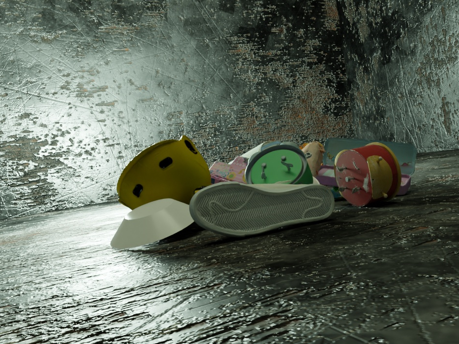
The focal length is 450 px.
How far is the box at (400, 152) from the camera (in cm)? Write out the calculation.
Edge pixels: (322, 161), (415, 170)
Real span ≈ 21.0 cm
Span in the image = √((415 - 322)² + (170 - 161)²) = 93 px
Distance from the camera = focal length × real span / span in the image = 450 × 21.0 / 93 = 101.6 cm
